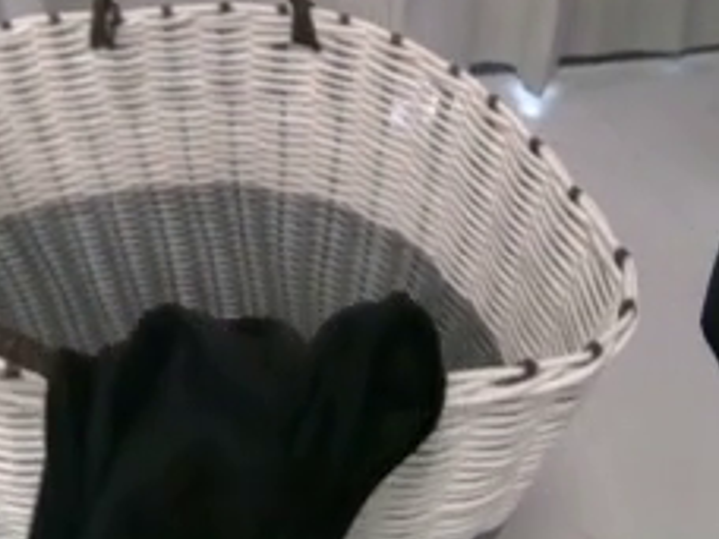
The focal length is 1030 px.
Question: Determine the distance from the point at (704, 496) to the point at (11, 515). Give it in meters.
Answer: 0.704 meters

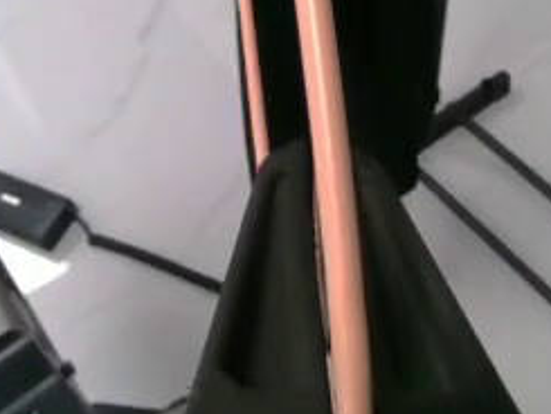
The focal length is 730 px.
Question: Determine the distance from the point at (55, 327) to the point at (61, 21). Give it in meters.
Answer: 0.752 meters

